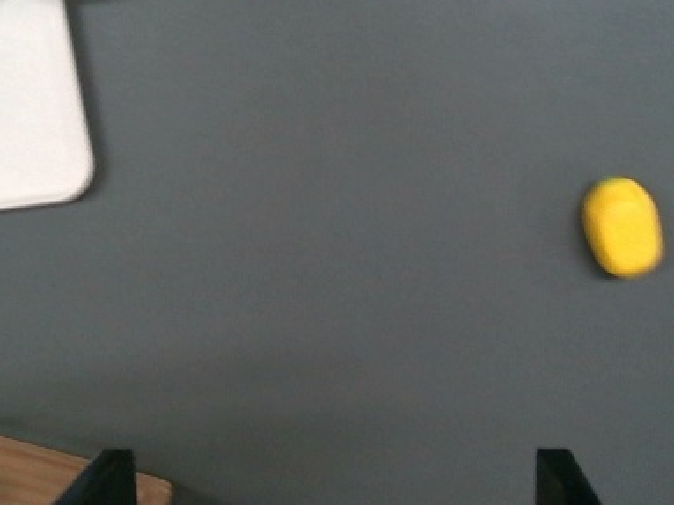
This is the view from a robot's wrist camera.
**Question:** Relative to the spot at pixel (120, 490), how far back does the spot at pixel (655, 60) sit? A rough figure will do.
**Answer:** 40 cm

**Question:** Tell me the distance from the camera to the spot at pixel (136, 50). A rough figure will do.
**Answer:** 56 cm

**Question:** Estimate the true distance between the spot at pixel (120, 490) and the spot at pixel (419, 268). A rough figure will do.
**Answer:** 46 cm

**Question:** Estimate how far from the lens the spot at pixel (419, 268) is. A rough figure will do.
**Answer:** 58 cm

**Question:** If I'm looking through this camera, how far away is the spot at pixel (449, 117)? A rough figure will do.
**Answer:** 55 cm

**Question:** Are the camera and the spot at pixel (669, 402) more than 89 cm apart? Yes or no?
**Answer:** no

